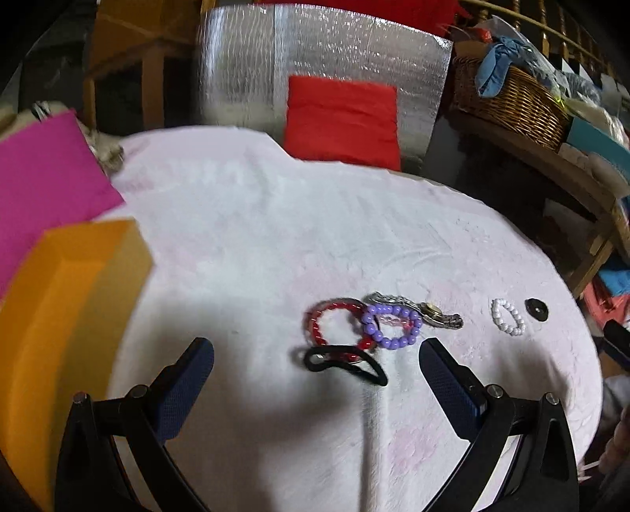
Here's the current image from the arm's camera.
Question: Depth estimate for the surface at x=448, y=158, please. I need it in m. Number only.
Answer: 0.90

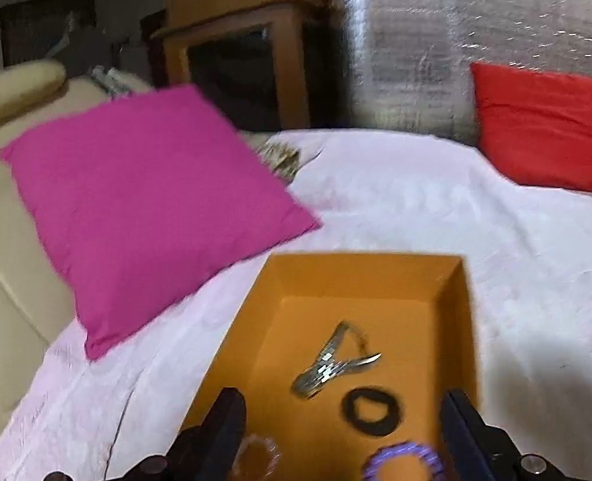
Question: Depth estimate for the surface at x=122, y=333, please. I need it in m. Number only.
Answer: 0.39

